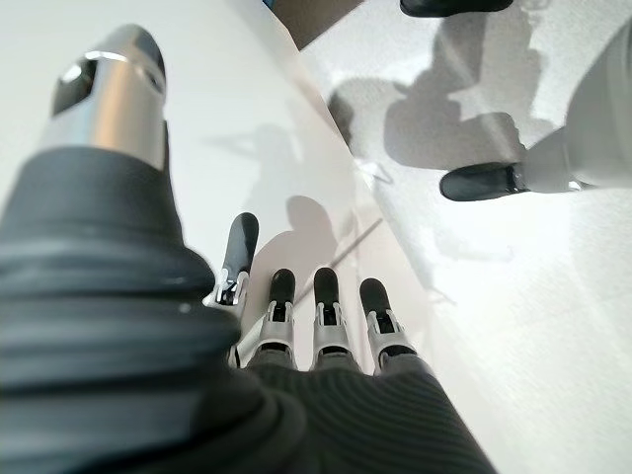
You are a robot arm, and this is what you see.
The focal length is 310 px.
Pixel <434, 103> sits 60.3 centimetres from the camera.
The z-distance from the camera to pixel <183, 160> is 15.9 centimetres.
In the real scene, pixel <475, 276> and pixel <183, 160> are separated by 62.5 centimetres, point to point.
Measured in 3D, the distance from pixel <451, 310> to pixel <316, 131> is 45.9 centimetres.
